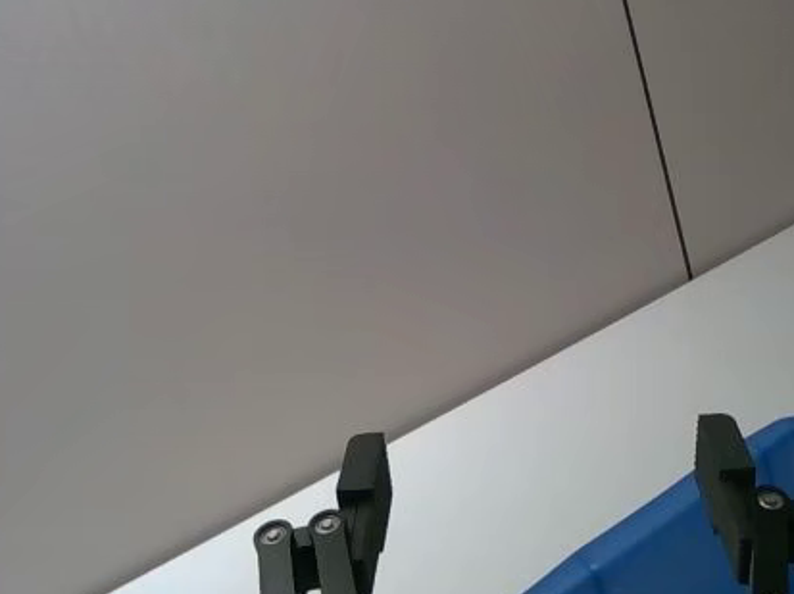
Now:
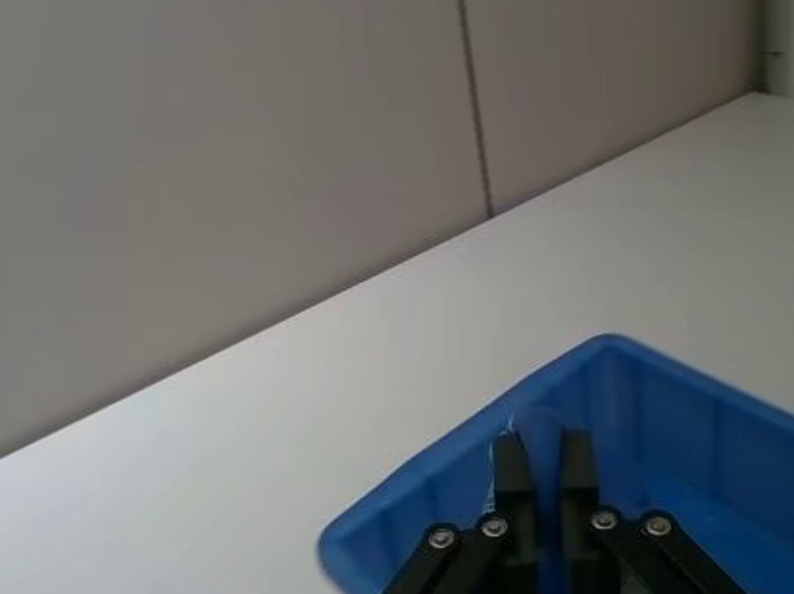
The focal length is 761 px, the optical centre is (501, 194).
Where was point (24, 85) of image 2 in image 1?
[248, 193]
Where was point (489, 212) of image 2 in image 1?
[688, 273]
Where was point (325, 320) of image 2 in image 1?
[523, 389]
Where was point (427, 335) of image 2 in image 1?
[621, 406]
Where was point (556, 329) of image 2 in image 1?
[756, 401]
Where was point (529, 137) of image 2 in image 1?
[726, 191]
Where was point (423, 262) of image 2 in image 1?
[620, 328]
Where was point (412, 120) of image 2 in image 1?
[598, 187]
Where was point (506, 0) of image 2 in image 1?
[687, 57]
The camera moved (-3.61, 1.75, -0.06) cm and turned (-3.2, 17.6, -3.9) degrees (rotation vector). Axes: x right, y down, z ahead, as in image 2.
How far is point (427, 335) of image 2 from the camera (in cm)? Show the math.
Same point in image 1: (621, 406)
Lens distortion: small
Corrected for the turn = (621, 406) rotated by (3.2, -17.6, 3.9) degrees = (372, 361)
Shift in x = 372 - 427 = -55 px
Pixels from centre = 372 - 501 = -129 px
Depth = (focal length · move right - pixels from centre · move ahead) / shift = (761 · (-3.61) - (-129) · (-0.06)) / (-55) = (-2747.21 - 7.74) / (-55) = -2754.95 / (-55) = 50.1 cm
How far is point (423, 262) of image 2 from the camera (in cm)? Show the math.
Same point in image 1: (620, 328)
Lens distortion: small
Corrected for the turn = (620, 328) rotated by (3.2, -17.6, 3.9) degrees = (377, 284)
Shift in x = 377 - 423 = -46 px
Pixels from centre = 377 - 501 = -124 px
Depth = (focal length · move right - pixels from centre · move ahead) / shift = (761 · (-3.61) - (-124) · (-0.06)) / (-46) = (-2747.21 - 7.44) / (-46) = -2754.65 / (-46) = 59.9 cm
